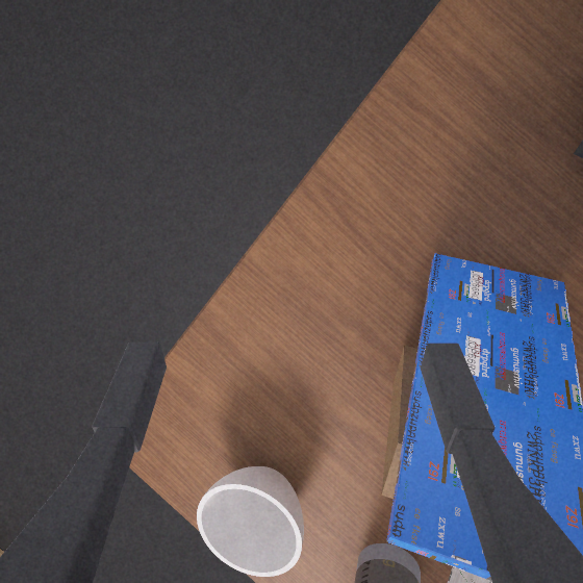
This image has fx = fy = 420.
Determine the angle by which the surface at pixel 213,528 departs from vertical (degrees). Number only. 11
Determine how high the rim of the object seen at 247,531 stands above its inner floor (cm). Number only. 4.3
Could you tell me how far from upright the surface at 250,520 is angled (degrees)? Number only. 33
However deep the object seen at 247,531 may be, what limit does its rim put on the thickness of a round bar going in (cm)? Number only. 7.8
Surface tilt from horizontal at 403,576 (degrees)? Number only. 90
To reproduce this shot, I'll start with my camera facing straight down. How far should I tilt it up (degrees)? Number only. 23
